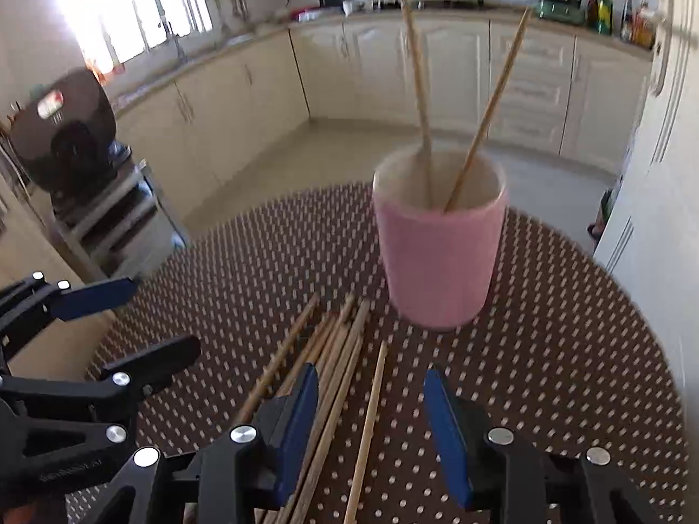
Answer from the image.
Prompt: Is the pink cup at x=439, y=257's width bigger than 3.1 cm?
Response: yes

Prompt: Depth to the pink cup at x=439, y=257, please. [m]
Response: Around 0.185 m.

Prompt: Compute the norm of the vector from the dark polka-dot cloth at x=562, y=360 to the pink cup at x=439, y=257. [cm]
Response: roughly 12.4 cm

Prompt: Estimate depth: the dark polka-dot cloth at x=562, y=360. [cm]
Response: Depth: 20.9 cm.

